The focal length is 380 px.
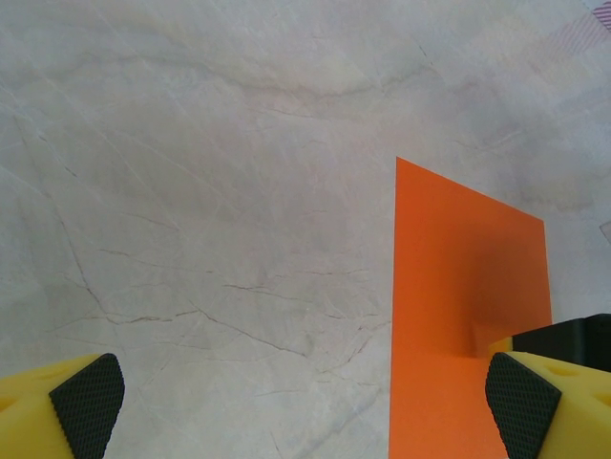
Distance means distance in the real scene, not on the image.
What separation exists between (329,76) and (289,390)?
182mm

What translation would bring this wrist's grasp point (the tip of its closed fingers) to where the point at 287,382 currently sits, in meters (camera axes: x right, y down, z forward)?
(-0.007, 0.038, 0.087)

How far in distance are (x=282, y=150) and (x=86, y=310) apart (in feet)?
0.394

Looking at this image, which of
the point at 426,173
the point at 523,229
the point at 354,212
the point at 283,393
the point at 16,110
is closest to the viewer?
the point at 16,110

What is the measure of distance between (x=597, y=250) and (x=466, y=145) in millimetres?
226

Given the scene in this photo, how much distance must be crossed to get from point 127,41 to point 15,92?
5.2 cm

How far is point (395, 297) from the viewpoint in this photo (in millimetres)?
228

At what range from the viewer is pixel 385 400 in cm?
20.9

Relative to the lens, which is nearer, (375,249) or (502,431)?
(502,431)

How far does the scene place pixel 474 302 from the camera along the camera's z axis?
267 millimetres

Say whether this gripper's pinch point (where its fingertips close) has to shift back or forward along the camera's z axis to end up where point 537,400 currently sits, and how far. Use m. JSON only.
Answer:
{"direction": "back", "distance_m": 0.019}

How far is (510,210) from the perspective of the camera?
317mm

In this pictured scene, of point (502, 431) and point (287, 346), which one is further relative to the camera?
point (287, 346)

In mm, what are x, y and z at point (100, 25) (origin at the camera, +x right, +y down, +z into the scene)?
(-88, -91, 164)

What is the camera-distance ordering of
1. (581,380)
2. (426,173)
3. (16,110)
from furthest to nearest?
(426,173) → (16,110) → (581,380)

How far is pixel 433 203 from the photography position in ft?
0.866

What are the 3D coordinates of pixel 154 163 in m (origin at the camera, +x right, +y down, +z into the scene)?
(-0.065, -0.030, 0.166)

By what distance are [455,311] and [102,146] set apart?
23.2 cm

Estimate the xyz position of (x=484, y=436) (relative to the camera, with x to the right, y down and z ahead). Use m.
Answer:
(0.123, 0.137, 0.248)

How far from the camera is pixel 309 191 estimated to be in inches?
8.20

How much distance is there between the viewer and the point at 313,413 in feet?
0.605

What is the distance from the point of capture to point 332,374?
0.194m

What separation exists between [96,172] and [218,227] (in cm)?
5.5

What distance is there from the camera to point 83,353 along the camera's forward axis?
0.139 m

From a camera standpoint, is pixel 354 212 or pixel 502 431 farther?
pixel 354 212

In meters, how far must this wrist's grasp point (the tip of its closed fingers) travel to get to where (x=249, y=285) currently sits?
0.090

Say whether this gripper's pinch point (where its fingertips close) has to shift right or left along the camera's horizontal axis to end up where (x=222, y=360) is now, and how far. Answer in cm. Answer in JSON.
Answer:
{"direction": "left", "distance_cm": 3.5}
